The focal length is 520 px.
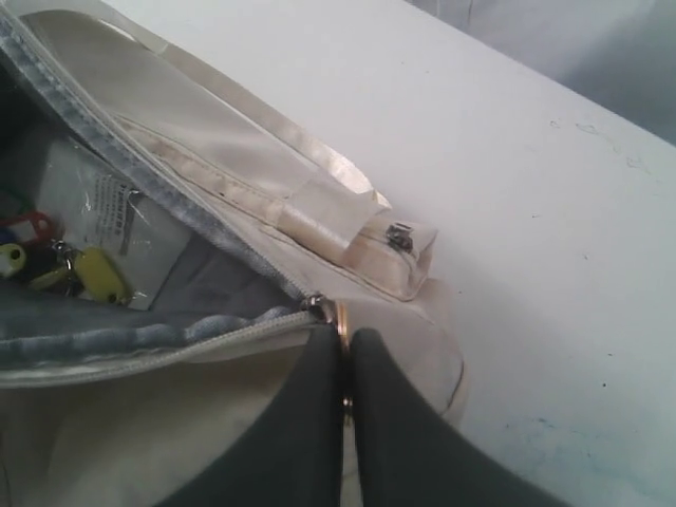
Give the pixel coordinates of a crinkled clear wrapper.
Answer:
[106,207]

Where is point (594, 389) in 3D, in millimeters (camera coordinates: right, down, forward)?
(186, 114, 380)

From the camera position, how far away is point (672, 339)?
0.389 metres

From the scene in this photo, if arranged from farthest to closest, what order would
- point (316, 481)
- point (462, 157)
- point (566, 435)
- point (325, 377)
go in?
point (462, 157) → point (566, 435) → point (325, 377) → point (316, 481)

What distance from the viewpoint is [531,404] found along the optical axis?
379mm

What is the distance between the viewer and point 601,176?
44.4 cm

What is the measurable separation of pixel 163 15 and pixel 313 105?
205 mm

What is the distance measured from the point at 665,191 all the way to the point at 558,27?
0.637ft

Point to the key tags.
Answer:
[64,268]

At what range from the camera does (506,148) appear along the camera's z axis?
46.2 centimetres

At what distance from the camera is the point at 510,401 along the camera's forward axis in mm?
381

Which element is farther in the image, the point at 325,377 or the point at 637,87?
the point at 637,87

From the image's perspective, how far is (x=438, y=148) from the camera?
1.534 ft

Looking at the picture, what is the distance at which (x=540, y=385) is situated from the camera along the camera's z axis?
0.384 metres

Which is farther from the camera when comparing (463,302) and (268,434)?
(463,302)

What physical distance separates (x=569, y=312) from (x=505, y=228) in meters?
0.081

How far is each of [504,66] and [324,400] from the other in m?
0.479

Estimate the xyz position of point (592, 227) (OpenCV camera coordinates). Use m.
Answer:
(0.207, -0.003, 0.427)

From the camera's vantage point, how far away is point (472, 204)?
444 mm
